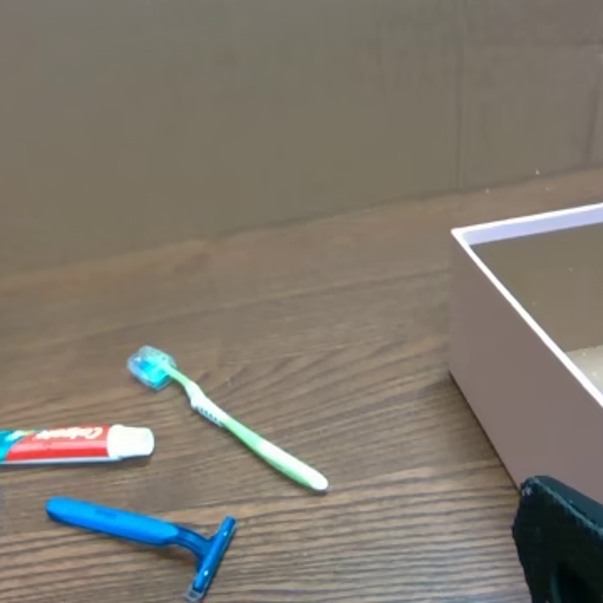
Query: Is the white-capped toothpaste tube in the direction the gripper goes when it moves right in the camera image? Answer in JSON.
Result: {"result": "no"}
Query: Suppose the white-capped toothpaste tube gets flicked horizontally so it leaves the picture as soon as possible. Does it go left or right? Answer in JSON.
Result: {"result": "left"}
